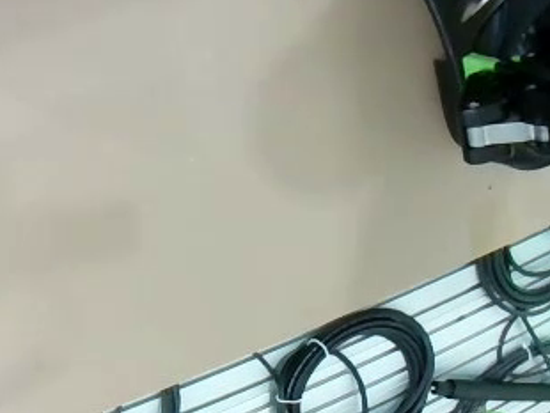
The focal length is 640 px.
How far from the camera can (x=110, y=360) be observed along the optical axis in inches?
15.60

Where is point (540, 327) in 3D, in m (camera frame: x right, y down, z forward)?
(0.320, 0.142, 0.718)

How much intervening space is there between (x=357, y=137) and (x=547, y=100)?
148mm

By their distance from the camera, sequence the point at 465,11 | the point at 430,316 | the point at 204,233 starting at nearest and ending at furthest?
the point at 465,11 < the point at 204,233 < the point at 430,316

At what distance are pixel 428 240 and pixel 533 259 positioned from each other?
0.965ft

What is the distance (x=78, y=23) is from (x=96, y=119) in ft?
0.185

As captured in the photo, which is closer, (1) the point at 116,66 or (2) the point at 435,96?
(1) the point at 116,66

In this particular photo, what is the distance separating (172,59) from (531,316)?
0.544 metres

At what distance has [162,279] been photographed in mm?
395

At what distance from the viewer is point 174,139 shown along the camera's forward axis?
0.376 m

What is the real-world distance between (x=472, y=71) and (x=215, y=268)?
198mm

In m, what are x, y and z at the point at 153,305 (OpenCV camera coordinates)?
(-0.077, 0.062, 0.397)

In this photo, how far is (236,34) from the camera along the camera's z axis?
373mm

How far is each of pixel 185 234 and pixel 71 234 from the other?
0.070 m

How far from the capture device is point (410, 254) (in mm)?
454

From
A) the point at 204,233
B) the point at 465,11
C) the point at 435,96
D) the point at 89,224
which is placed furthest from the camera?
the point at 435,96

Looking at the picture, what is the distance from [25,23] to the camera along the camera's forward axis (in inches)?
13.00

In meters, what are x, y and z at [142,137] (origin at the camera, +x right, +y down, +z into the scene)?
(-0.077, -0.041, 0.369)

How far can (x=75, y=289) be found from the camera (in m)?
0.377

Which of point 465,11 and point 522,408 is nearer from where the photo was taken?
point 465,11

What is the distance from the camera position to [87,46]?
34.5 centimetres

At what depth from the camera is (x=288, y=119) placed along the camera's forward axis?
39.6 centimetres

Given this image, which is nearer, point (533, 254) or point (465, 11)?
point (465, 11)
